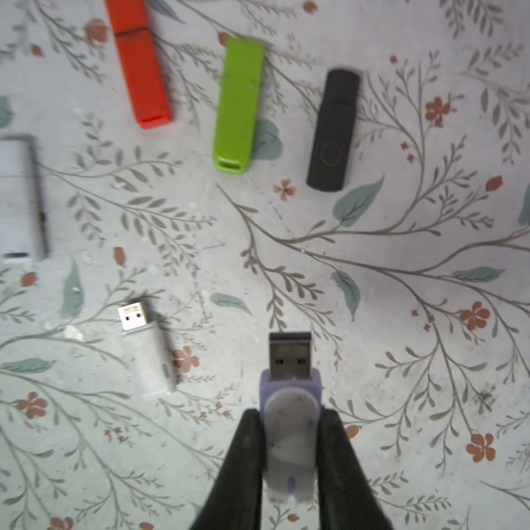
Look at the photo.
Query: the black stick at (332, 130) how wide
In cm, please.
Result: 1.9 cm
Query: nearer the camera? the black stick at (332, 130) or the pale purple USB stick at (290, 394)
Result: the pale purple USB stick
